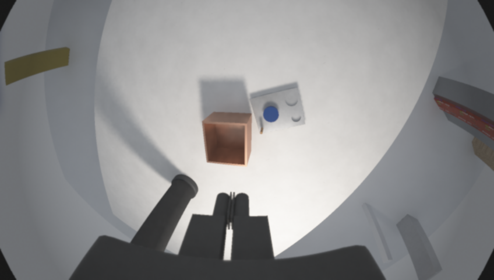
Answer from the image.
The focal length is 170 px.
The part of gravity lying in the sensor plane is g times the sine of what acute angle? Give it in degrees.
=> 27
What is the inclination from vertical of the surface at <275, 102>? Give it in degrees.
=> 90
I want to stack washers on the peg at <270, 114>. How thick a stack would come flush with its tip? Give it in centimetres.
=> 1.0
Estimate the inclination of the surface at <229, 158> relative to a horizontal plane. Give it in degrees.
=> 90
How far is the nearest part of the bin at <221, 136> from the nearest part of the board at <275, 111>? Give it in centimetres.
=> 0.6
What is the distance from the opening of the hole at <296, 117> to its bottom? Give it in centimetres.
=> 0.5
